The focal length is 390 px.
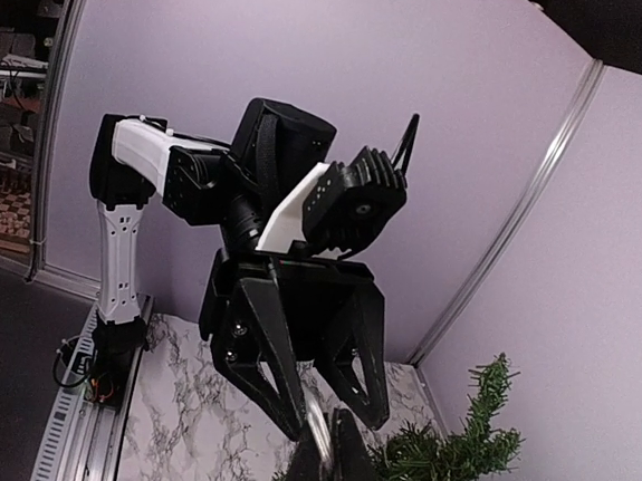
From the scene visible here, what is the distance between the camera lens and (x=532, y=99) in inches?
28.55

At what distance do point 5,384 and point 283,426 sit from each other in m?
0.626

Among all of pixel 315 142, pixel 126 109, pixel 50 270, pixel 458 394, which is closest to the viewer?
pixel 315 142

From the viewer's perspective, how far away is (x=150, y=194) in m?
0.519

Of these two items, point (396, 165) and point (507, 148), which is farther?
point (507, 148)

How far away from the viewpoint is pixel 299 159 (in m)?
0.253

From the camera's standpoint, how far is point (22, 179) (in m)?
0.884

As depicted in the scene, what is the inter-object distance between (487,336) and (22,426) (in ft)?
3.202

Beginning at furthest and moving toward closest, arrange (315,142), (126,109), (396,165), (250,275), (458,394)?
1. (458,394)
2. (126,109)
3. (315,142)
4. (250,275)
5. (396,165)

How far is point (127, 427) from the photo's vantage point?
54.0 cm

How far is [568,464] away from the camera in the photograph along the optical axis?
533mm

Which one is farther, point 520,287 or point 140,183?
point 520,287

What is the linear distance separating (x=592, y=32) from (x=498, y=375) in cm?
400.0

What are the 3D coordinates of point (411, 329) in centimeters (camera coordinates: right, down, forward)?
(24.6, 24.4, 101.4)

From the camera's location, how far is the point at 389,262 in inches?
34.71

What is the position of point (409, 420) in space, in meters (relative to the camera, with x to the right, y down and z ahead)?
(0.210, 0.430, 0.837)

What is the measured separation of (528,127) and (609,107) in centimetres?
20.3

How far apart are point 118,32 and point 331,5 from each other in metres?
0.372

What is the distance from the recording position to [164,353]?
2.351ft

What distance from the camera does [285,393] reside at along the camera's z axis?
16.3 cm

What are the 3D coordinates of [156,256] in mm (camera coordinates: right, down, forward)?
(-354, 35, 781)

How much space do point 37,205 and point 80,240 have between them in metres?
0.124
